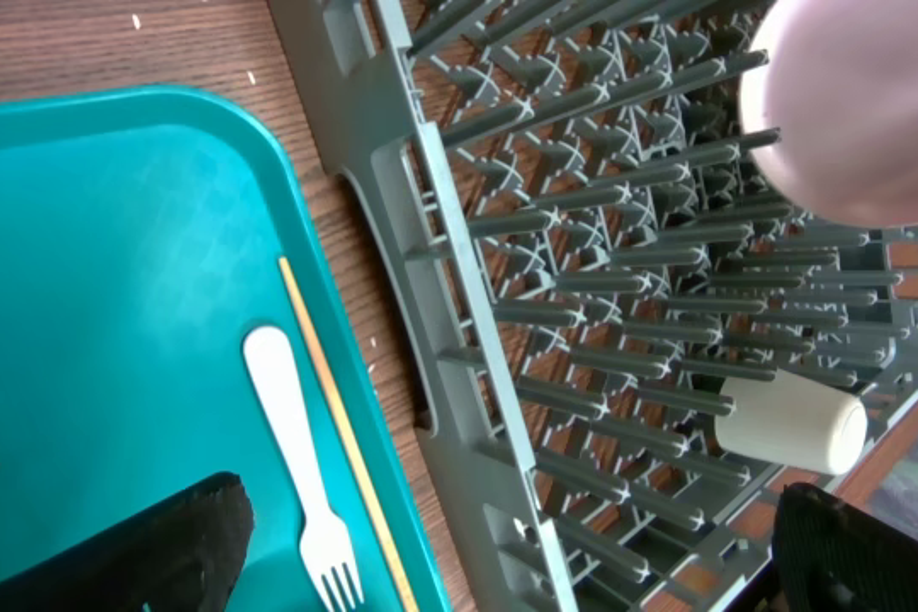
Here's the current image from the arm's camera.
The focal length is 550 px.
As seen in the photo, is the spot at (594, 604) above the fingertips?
no
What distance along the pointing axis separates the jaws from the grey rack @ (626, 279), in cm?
about 22.0 cm
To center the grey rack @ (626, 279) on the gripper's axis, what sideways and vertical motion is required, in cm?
right: 6.5 cm / down: 5.2 cm
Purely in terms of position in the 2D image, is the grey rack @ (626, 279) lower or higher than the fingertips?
higher
